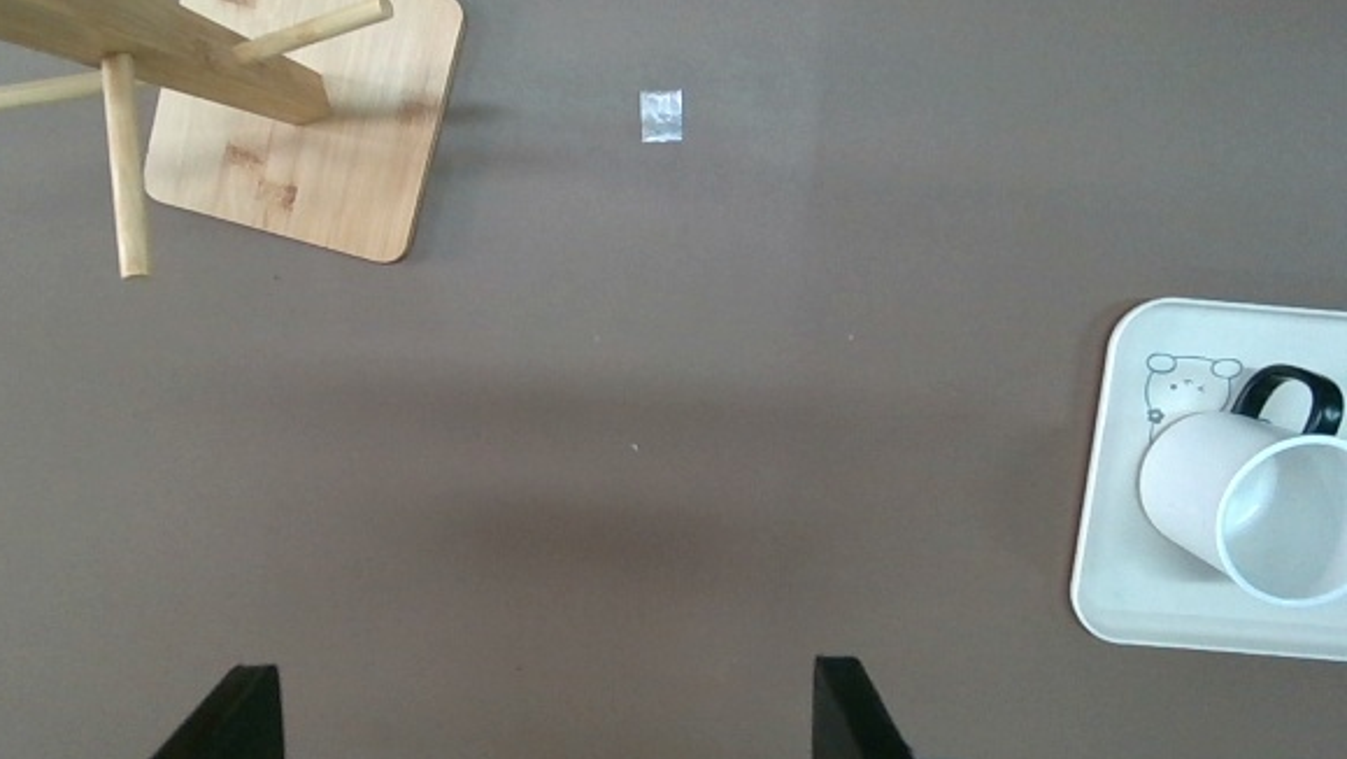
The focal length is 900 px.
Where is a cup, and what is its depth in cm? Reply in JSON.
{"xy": [1210, 494], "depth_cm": 48.5}
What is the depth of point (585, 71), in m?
0.53
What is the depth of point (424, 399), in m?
0.56
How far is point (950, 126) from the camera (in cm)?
53.1
